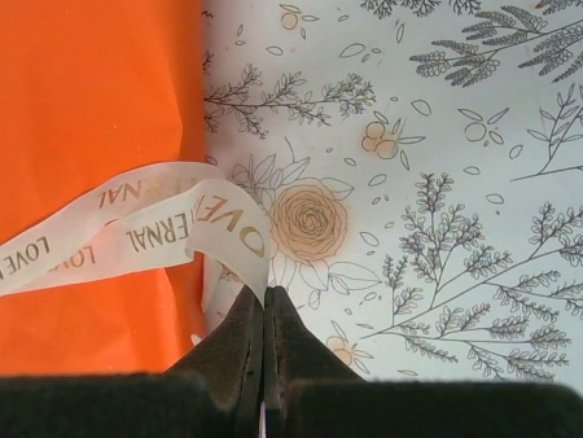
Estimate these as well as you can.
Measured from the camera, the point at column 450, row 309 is 0.234 m away.
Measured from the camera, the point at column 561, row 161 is 0.205 m away.
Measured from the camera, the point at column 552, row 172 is 0.207 m away.
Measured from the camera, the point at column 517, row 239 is 0.217 m away.
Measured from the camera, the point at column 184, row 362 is 0.088 m away.
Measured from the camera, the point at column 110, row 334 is 0.252 m away.
